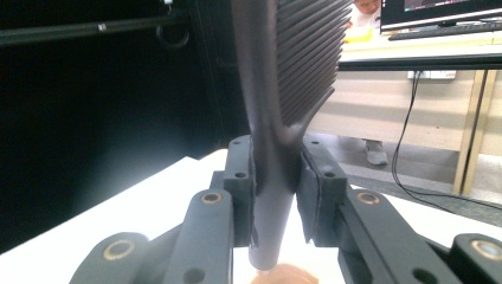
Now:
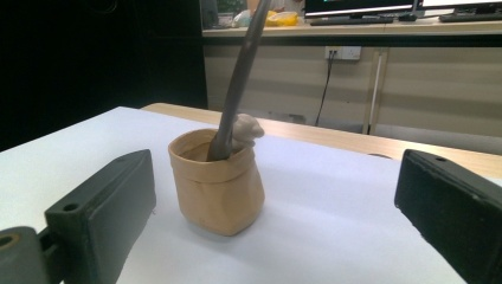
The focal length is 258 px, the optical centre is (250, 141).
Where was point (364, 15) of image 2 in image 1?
[458, 22]
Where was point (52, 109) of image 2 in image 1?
[133, 139]
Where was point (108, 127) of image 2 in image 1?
[176, 188]
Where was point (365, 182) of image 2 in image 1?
out of view
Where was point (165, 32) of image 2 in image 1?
[232, 61]
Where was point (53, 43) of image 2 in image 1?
[136, 80]
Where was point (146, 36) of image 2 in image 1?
[214, 65]
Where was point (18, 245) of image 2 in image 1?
on the gripper
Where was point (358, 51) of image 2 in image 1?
[453, 68]
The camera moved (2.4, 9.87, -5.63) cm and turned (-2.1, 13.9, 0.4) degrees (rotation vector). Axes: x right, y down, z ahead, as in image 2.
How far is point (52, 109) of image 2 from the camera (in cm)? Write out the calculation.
Match in image 1: (133, 139)
Lens distortion: small
Corrected for the turn = (133, 139) rotated by (2.1, -13.9, -0.4) degrees = (46, 130)
Disparity in y = 130 - 109 = 21 px
Pixels from centre = 130 - 141 = -11 px
Depth = (focal length * move down - pixels from centre * move ahead) / disparity = (258 * 9.87 - (-11) * (-5.63)) / 21 = (2546.46 - 61.93) / 21 = 2484.53 / 21 = 118.3 cm
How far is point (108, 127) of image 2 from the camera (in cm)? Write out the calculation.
Match in image 1: (176, 188)
Lens distortion: small
Corrected for the turn = (176, 188) rotated by (2.1, -13.9, -0.4) degrees = (103, 184)
Disparity in y = 184 - 127 = 57 px
Pixels from centre = 184 - 141 = 43 px
Depth = (focal length * move down - pixels from centre * move ahead) / disparity = (258 * 9.87 - 43 * (-5.63)) / 57 = (2546.46 - (-242.09)) / 57 = 2788.55 / 57 = 48.9 cm
